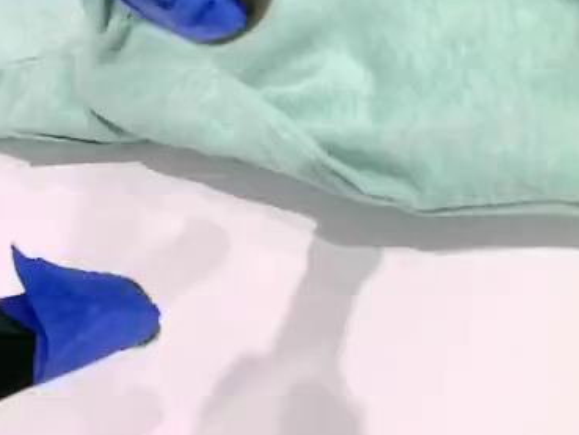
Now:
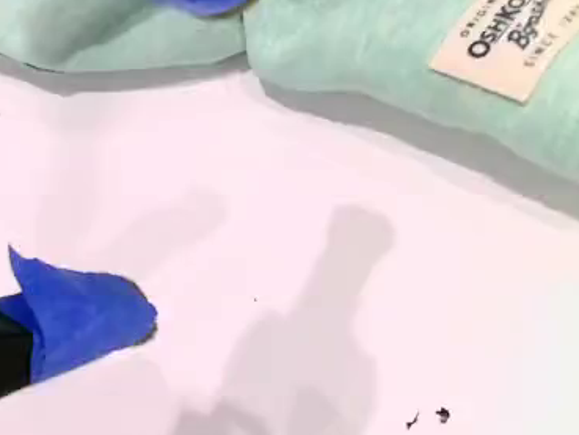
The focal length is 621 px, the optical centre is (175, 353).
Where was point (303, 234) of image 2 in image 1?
[377, 406]
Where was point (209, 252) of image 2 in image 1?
[256, 423]
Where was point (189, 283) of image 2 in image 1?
out of view
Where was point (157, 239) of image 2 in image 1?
[190, 405]
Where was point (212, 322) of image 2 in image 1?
out of view
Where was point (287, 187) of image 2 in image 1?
[353, 349]
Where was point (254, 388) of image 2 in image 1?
out of view
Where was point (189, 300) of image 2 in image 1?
out of view
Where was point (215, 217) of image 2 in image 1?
[263, 381]
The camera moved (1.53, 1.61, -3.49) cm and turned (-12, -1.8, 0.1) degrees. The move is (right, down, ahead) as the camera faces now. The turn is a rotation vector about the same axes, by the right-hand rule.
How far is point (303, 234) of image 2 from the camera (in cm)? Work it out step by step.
Match in image 1: (377, 406)
Lens distortion: small
Without the rotation = (377, 406) rotated by (12, 1.8, -0.1) degrees = (400, 275)
Shift in x = 400 - 303 = 97 px
Pixels from centre = 400 - 175 = 225 px
Depth = (focal length * move right - pixels from centre * move ahead) / shift = (621 * 1.53 - 225 * (-3.49)) / 97 = (950.13 - (-785.25)) / 97 = 1735.38 / 97 = 17.9 cm
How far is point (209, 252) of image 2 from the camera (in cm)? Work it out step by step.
Match in image 1: (256, 423)
Lens distortion: small
Without the rotation = (256, 423) rotated by (12, 1.8, -0.1) degrees = (276, 292)
Shift in x = 276 - 209 = 67 px
Pixels from centre = 276 - 175 = 101 px
Depth = (focal length * move right - pixels from centre * move ahead) / shift = (621 * 1.53 - 101 * (-3.49)) / 67 = (950.13 - (-352.49)) / 67 = 1302.62 / 67 = 19.4 cm
